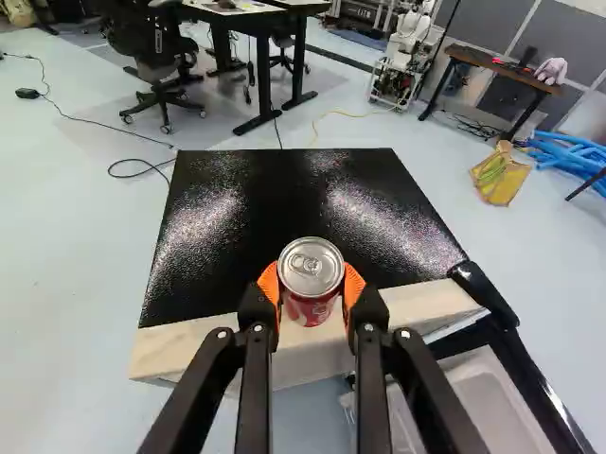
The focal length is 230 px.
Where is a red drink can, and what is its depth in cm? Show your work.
Pixel: (310, 264)
Opposite edges: (277, 271), (338, 289)
Size in the image = √((338 - 277)² + (289 - 271)²) = 64 px
Physical size ≈ 5.0 cm
Depth = focal length × physical size / size in the image = 230 × 5.0 / 64 = 18.0 cm
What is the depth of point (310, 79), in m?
2.865
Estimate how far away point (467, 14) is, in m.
2.250
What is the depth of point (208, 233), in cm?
33.8
